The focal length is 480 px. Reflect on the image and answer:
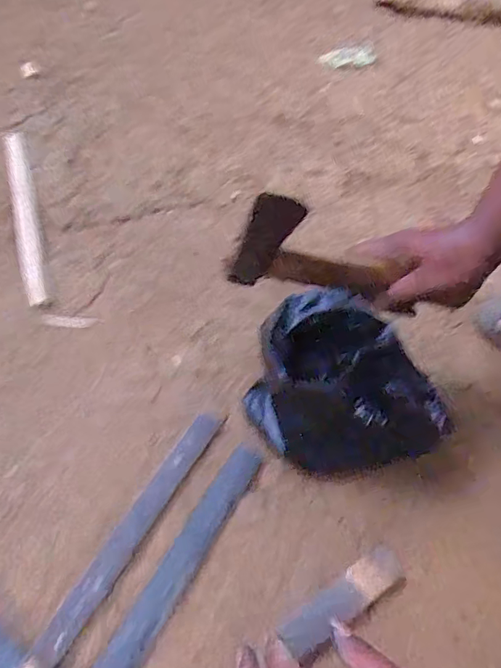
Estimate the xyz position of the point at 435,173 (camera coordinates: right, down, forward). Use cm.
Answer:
(33.1, -28.8, 86.0)

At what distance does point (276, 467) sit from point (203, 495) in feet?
0.264

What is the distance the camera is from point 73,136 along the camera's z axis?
82.5 cm

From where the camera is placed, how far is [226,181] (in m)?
0.829

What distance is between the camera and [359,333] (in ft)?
1.682

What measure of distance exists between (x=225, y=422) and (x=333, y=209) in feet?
1.460

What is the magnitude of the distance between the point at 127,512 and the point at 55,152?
61.2 cm

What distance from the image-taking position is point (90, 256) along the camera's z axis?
683 mm

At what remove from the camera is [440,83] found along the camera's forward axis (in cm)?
110.0

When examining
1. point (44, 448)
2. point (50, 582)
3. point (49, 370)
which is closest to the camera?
point (50, 582)

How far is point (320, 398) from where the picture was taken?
514 millimetres

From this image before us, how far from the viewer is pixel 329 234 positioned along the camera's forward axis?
2.497 feet

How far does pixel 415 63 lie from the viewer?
3.832 feet

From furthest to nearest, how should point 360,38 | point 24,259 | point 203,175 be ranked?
1. point 360,38
2. point 203,175
3. point 24,259

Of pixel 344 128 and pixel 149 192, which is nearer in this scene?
pixel 149 192

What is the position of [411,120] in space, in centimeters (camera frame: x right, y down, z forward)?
(33.3, -44.0, 98.9)

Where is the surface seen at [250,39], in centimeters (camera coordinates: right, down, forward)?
(0.0, -73.1, 119.1)

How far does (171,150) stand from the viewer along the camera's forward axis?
855 mm

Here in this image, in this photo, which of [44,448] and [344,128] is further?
[344,128]

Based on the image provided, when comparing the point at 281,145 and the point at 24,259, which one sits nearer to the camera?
the point at 24,259

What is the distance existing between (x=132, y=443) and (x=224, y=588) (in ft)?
0.569

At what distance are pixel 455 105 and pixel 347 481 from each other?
0.898 metres

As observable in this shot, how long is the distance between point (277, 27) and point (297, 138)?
499 millimetres
